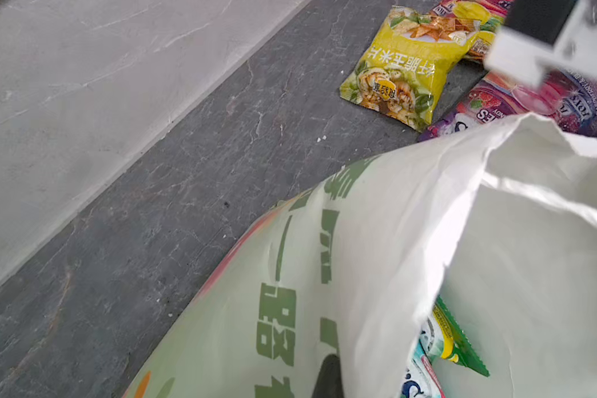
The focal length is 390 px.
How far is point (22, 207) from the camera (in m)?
0.473
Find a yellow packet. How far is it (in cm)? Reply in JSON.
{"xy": [397, 79], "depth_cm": 44.3}
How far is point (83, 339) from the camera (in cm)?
39.4
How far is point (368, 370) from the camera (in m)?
0.077
